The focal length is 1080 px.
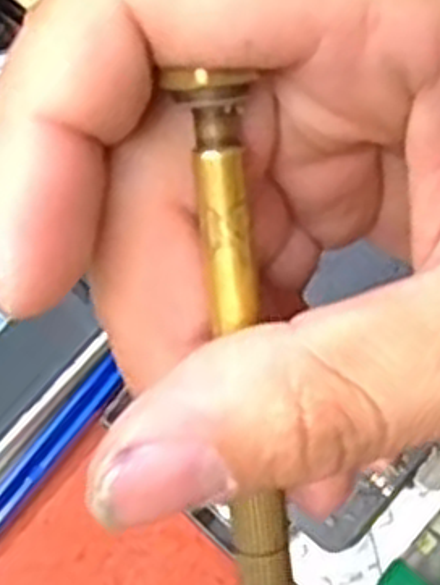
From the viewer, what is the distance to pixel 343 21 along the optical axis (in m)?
0.132

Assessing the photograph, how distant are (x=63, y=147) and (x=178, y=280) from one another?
3.1 centimetres

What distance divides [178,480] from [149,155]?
0.149 ft

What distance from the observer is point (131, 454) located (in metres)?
0.138

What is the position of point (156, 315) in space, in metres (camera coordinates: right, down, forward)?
(-0.009, 0.003, 0.158)

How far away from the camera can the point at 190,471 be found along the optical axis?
140 mm

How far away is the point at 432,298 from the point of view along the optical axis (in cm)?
14.7

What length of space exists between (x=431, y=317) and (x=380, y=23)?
0.132 feet

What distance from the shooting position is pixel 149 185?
0.153m

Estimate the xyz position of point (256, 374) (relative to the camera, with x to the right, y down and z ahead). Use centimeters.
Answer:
(0.5, 1.1, 14.1)

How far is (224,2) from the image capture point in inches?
5.10

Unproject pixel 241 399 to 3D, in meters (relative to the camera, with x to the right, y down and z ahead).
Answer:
(0.003, 0.014, 0.140)

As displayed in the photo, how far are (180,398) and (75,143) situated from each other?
3.5 cm

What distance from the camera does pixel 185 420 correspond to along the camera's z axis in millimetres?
139

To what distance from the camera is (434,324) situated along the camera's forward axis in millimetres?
146

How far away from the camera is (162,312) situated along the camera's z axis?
0.518ft
